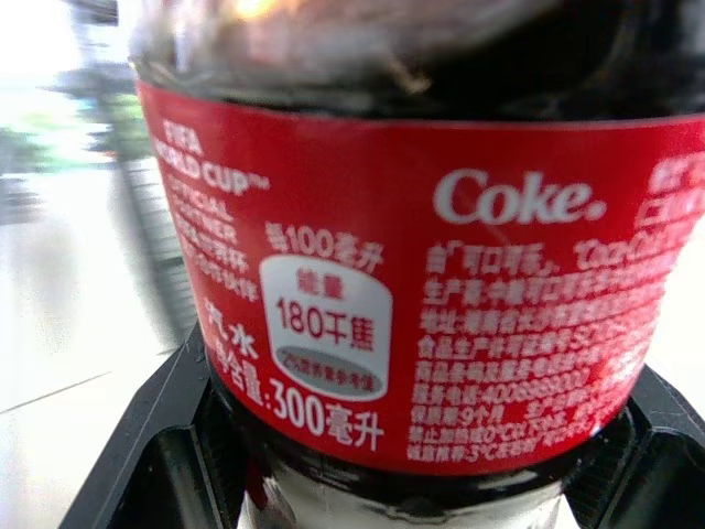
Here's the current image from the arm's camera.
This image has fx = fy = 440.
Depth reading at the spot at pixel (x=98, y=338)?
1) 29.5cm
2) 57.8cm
1

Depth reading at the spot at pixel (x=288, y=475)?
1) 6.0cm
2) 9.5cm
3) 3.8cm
1

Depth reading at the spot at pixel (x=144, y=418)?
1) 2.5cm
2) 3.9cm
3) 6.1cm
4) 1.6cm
3

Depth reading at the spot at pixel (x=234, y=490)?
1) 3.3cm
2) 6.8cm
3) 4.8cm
2

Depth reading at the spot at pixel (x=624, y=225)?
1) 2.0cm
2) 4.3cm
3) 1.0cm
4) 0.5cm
2

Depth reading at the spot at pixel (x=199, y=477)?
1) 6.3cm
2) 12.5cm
1

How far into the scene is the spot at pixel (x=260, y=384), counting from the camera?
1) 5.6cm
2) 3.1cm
1

